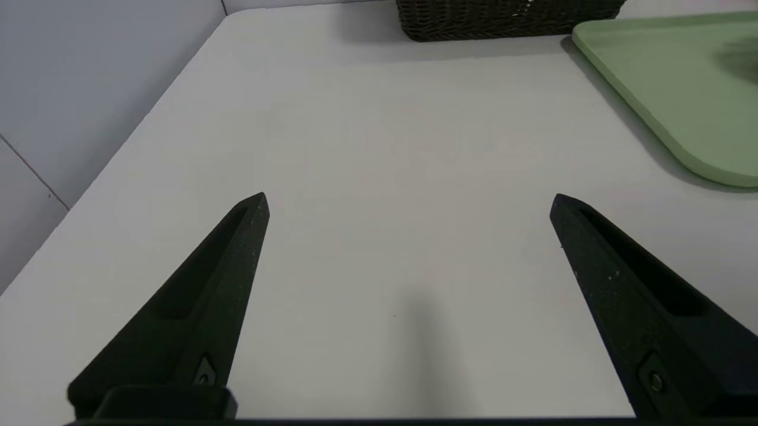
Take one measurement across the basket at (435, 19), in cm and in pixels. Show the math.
Actual span ~ 21.0 cm
Opposite edges: (400, 20), (589, 20)
Span in pixels = 589 - 400 = 189 px
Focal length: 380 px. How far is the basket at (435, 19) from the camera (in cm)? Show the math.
Depth = focal length * actual span / span in pixels = 380 * 21.0 / 189 = 42.2 cm
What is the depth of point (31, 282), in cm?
22.7
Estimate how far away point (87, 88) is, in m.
0.321
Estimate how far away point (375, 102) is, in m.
0.350
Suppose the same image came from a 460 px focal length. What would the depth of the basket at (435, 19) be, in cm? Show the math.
Depth = focal length * actual span / span in pixels = 460 * 21.0 / 189 = 51.1 cm
